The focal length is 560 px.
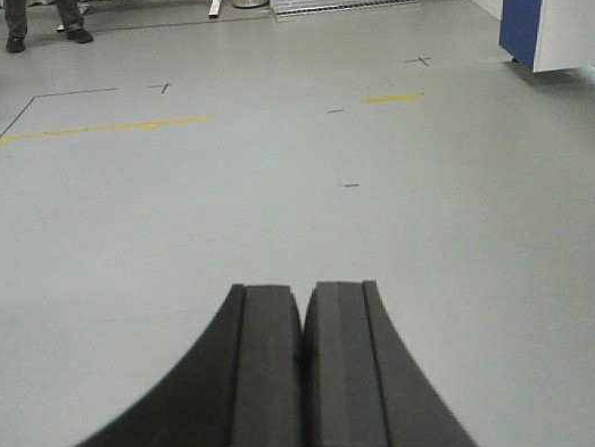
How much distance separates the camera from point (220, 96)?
2.605 meters

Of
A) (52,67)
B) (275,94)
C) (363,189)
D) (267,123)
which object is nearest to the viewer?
(363,189)

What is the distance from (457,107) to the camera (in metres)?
2.295

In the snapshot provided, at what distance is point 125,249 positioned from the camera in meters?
1.665

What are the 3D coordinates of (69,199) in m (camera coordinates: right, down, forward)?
(-0.774, -0.083, 1.928)

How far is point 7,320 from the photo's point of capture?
1463mm

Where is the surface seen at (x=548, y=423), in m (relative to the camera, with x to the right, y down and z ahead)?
(0.474, 0.376, 1.097)

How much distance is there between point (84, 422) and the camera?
1186mm

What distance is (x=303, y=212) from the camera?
1753 millimetres

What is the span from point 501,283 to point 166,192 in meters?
1.102

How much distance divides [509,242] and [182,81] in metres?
1.878

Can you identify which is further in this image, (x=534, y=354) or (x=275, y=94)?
(x=275, y=94)

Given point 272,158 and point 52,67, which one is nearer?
point 272,158

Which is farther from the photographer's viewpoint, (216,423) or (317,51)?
(317,51)

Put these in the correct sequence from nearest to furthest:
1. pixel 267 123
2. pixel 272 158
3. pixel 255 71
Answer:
pixel 272 158
pixel 267 123
pixel 255 71

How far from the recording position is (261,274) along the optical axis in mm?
1522

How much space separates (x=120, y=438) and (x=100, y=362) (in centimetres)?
133.7

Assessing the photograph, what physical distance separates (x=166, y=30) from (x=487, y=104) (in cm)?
224.2

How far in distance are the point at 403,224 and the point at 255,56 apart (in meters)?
1.761

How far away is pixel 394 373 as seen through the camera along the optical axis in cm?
10.2

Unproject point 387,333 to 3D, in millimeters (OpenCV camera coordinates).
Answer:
(18, 22, 112)

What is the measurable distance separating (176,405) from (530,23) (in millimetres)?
2538

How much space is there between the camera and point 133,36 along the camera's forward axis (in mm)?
3546
